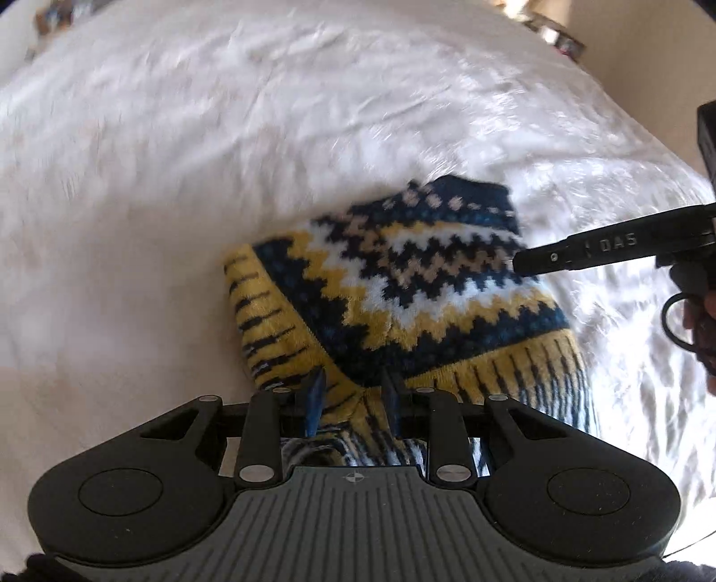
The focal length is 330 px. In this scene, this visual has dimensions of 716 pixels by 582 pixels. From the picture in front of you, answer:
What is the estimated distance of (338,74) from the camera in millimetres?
336

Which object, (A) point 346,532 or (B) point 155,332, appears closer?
(A) point 346,532

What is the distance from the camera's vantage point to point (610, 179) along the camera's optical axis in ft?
1.12

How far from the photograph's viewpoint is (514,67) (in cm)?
52.6

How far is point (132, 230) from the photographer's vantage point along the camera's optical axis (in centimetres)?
18.7

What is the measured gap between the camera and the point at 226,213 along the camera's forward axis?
20.5 centimetres

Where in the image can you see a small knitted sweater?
[402,295]

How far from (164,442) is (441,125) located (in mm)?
361

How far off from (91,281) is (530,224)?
34.7 centimetres

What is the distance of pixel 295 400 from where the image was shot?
0.10m

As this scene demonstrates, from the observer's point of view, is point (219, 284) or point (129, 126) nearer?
point (219, 284)

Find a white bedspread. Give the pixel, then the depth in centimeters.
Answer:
[178,156], 22.3 centimeters

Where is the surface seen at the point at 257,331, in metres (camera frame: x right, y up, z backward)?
(-0.051, -0.017, -0.168)

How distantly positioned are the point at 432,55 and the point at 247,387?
563mm

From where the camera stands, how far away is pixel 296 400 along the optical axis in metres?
0.10

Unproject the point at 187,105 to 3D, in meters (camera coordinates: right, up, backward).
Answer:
(-0.166, 0.192, -0.259)

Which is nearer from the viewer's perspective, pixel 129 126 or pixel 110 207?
pixel 110 207

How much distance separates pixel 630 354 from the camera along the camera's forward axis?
0.731 ft
